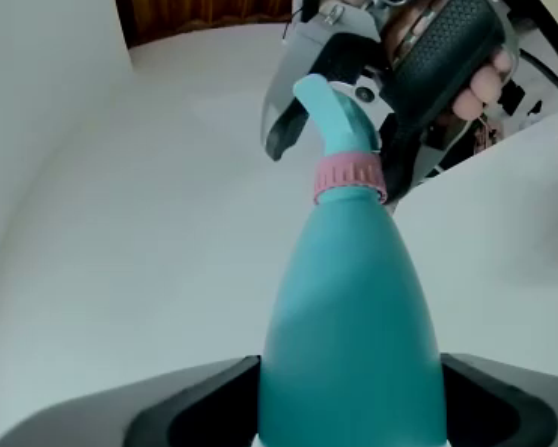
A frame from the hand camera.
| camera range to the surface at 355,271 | 2.5 inches. |
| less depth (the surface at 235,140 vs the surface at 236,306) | The surface at 236,306. |
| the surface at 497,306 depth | 7.1 inches. |
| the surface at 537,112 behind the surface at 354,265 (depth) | 32.0 inches. |
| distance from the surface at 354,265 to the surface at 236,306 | 45.5 inches. |
